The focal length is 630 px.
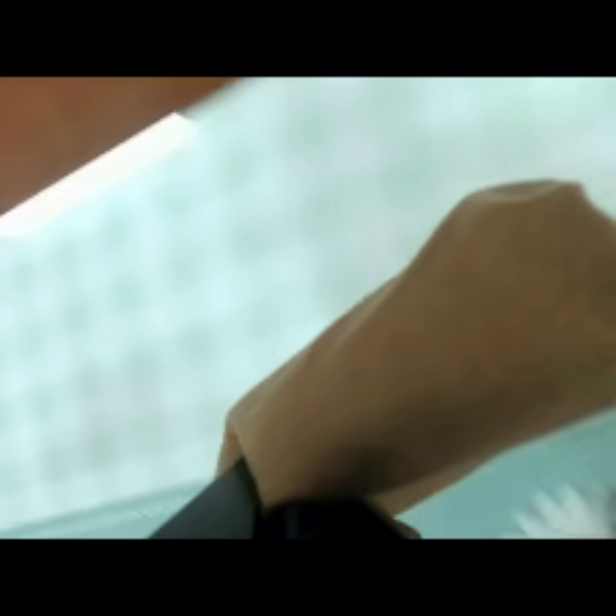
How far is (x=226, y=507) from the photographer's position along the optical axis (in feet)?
0.476
